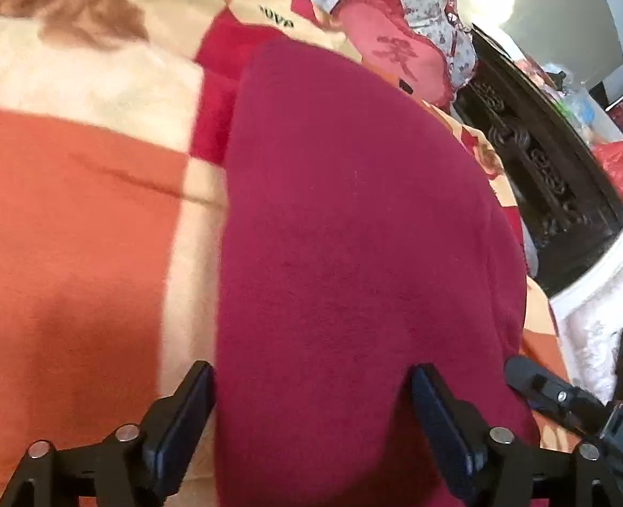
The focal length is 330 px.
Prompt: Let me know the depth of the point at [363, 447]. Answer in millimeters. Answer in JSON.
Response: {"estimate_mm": 97}

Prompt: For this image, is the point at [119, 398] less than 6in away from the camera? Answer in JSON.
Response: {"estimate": true}

